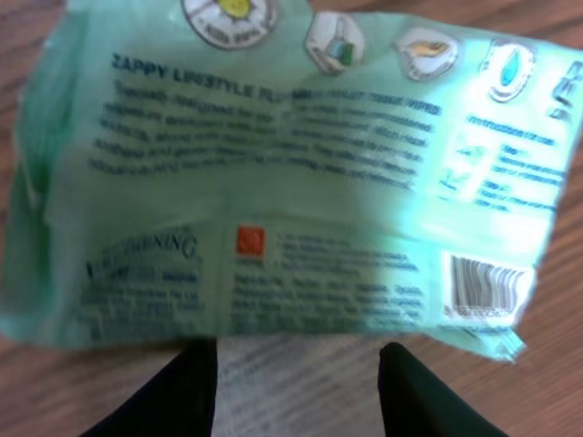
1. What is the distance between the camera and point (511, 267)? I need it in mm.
112 millimetres
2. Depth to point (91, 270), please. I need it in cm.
9.1 centimetres
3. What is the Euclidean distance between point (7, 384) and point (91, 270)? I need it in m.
0.035 metres
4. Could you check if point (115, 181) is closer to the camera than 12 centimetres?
yes
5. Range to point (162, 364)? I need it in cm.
10.1 centimetres
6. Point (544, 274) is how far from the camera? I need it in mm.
118 millimetres
